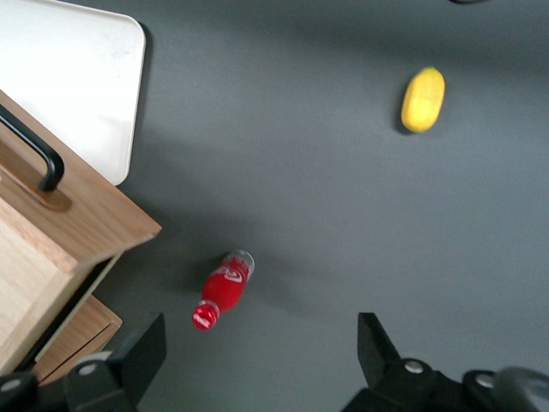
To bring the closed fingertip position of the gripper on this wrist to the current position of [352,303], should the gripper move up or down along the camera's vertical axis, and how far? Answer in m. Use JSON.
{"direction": "down", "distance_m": 0.111}

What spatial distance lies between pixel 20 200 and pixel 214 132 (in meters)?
0.312

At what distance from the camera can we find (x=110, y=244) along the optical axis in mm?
298

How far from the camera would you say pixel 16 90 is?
1.789ft

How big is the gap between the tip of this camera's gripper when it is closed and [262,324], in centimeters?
45.4

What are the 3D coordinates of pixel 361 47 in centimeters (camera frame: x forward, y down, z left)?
(48.9, -23.7, -12.4)

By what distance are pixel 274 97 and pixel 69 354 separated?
49.4 centimetres

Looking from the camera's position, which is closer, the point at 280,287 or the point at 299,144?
the point at 299,144

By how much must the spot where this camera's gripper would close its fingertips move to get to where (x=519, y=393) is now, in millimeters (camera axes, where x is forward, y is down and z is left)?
(-70, -5, -72)

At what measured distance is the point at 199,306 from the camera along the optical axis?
39.0 cm

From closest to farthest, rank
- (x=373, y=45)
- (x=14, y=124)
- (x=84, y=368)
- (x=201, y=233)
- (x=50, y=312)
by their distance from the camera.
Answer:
(x=84, y=368)
(x=14, y=124)
(x=50, y=312)
(x=373, y=45)
(x=201, y=233)

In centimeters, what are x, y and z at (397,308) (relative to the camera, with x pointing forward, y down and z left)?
(55.4, 17.2, -20.1)

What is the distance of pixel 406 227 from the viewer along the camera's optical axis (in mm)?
530

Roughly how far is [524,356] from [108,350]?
2.417 ft

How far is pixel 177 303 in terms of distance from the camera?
0.590m

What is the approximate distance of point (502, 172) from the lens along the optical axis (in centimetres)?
50.3

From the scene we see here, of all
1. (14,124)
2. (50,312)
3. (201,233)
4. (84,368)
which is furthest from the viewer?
(201,233)

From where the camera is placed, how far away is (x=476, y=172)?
506mm

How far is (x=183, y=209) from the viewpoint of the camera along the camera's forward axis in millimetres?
558

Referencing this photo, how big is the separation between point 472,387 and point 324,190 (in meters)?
0.448

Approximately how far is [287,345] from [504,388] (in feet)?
1.768

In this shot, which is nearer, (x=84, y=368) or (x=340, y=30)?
(x=84, y=368)

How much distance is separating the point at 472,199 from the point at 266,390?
1.596 feet

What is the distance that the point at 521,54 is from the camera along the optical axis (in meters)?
0.473

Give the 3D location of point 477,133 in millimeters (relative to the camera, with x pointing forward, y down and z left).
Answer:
(496, -110, -301)

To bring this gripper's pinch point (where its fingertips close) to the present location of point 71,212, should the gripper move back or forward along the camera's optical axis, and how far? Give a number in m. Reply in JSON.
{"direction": "forward", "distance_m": 0.137}

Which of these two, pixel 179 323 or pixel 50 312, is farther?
pixel 179 323
